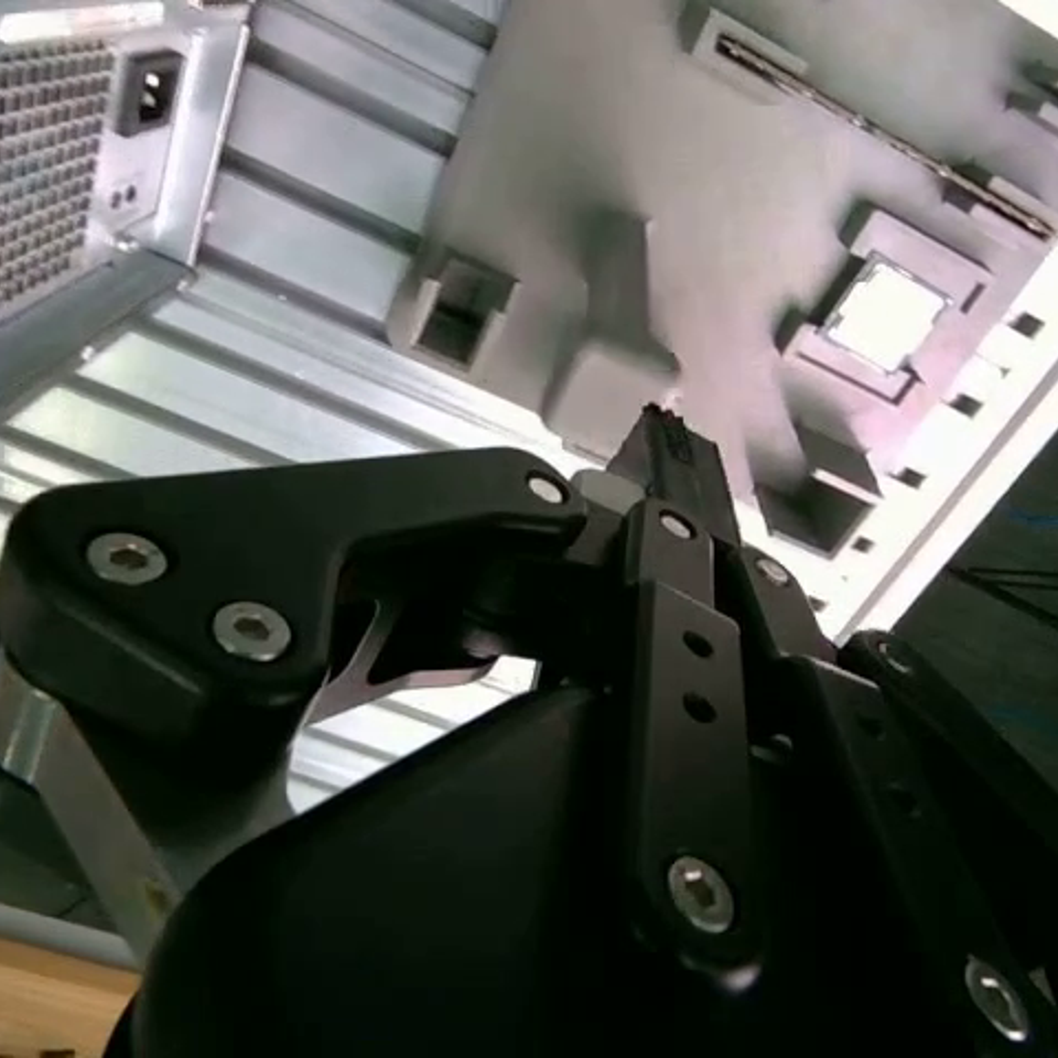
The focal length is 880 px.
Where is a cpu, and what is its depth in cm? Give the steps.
Pixel: (884, 311)
Endpoints: (858, 354), (909, 277)
Size in pixels = sqrt((909 - 858)**2 + (354 - 277)**2) = 92 px
Physical size ~ 3.4 cm
Distance from the camera = focal length * physical size / size in pixels = 880 * 3.4 / 92 = 32.5 cm
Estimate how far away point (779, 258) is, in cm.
33.7
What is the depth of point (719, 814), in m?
0.075
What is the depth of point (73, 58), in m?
0.228
